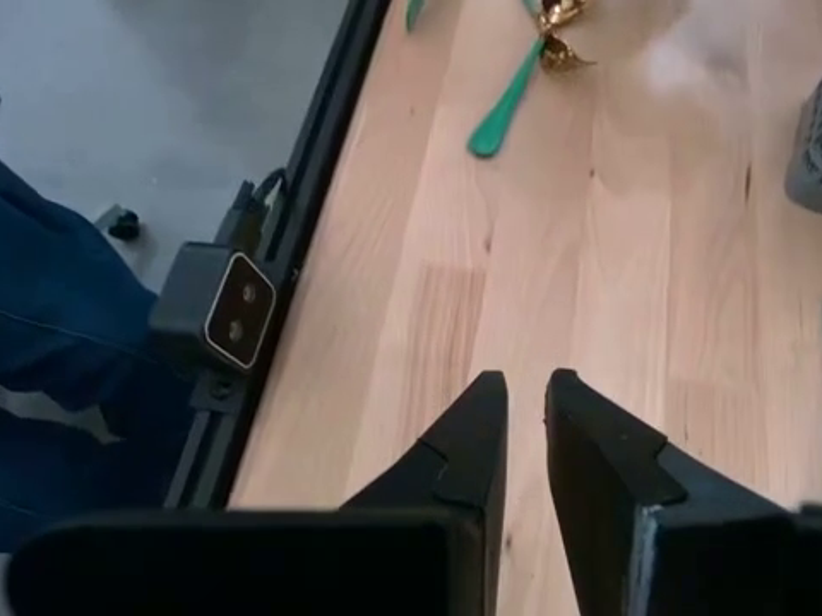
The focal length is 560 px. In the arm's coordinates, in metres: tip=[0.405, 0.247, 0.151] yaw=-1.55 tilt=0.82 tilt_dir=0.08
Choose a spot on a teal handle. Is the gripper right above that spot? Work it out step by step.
Teal handle: pixel (488, 136)
Where the gripper would land: (519, 502)
Offset right in the image ≈ -0.012 m
Offset up in the image ≈ 0.203 m
Image right, in the arm's axes = (cos(yaw), sin(yaw)) = (cos(-1.55), sin(-1.55)) = (0.021, -1.000)
Image up, in the arm's axes = (-sin(yaw), cos(yaw)) = (1.000, 0.021)
Move = offset right * image right + offset up * image up = -0.012 * (0.021, -1.000) + 0.203 * (1.000, 0.021) = (0.203, 0.016) m
New position = tip + move = (0.405, 0.247) + (0.203, 0.016) = (0.608, 0.263) m
Length of the move = sqrt(0.203^2 + 0.016^2) = 0.204 m
Lined up (within 0.02 m)? 0.204 >= 0.02, so no
